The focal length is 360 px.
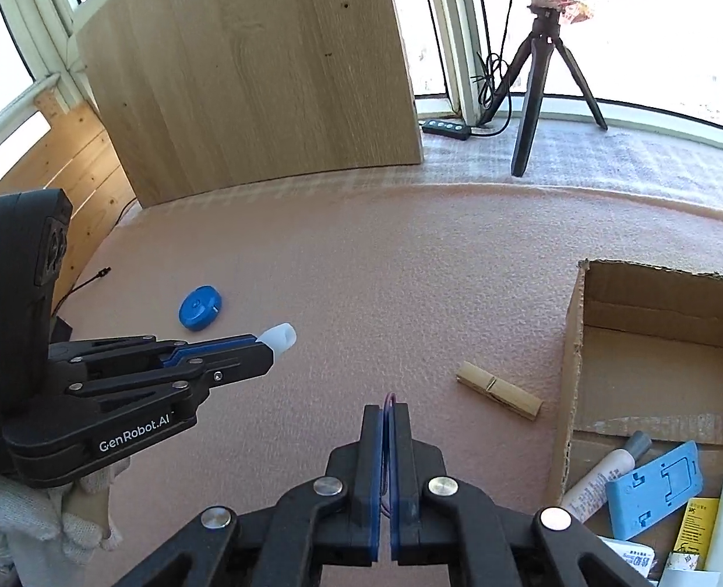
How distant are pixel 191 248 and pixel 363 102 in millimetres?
282

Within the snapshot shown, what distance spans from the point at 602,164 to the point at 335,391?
1.241 feet

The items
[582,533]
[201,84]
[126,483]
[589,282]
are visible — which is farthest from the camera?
[201,84]

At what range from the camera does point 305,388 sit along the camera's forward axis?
259 mm

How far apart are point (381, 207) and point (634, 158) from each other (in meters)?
0.319

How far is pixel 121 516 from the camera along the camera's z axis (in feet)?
0.738

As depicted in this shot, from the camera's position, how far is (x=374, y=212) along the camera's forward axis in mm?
363

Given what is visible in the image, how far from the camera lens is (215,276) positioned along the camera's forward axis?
38.1 centimetres

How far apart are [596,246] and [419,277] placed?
0.159 m

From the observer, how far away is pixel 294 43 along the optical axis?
1.112ft

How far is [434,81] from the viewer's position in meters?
0.461

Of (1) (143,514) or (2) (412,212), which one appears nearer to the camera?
(1) (143,514)

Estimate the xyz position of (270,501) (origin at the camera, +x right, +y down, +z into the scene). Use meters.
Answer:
(-0.064, 0.139, 0.210)

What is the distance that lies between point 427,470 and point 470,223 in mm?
270

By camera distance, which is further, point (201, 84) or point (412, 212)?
point (201, 84)

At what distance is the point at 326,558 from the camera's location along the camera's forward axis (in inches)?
2.42

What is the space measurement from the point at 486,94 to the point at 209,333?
0.425 meters

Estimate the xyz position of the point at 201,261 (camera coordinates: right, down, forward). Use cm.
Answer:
(-19.6, -4.1, 41.1)

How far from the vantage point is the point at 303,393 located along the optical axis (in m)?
0.256

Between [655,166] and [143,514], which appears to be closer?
[143,514]

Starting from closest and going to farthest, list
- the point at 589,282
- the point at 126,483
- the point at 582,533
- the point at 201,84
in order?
1. the point at 582,533
2. the point at 589,282
3. the point at 126,483
4. the point at 201,84

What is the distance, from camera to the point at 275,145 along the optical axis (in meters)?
0.444

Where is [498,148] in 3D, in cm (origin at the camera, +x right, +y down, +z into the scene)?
(16.2, -17.8, 38.9)
